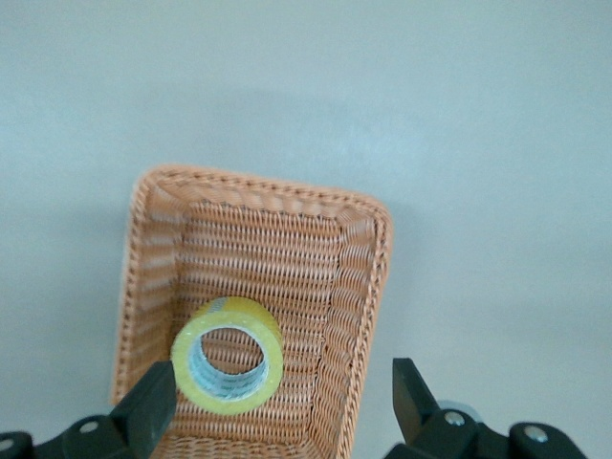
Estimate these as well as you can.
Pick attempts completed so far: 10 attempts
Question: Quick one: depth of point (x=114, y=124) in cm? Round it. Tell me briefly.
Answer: Maybe 38 centimeters.

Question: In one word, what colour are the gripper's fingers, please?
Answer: Black

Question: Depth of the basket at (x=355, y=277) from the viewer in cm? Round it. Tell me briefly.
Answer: The camera is 37 centimeters from the basket at (x=355, y=277).

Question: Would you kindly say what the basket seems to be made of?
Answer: Woven wicker or rattan

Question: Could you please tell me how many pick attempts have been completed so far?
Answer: 10 attempts

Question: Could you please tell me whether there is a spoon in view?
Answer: No, there isn't.

